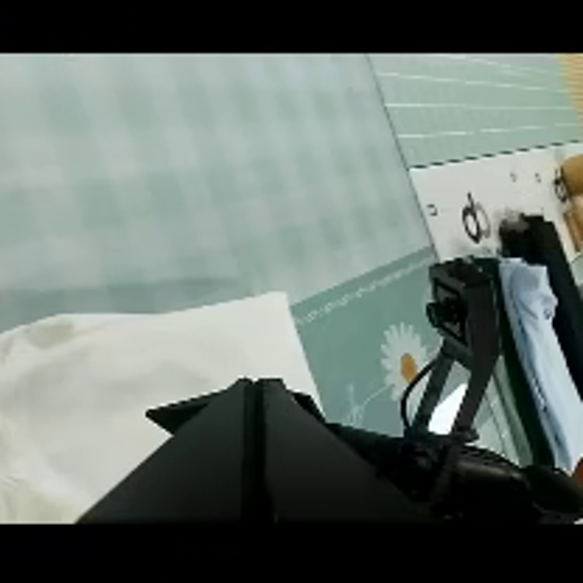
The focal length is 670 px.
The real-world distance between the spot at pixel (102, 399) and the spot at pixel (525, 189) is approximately 42.0 inches.
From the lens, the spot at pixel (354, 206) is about 32.5 inches away.
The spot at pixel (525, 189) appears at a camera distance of 52.2 inches.
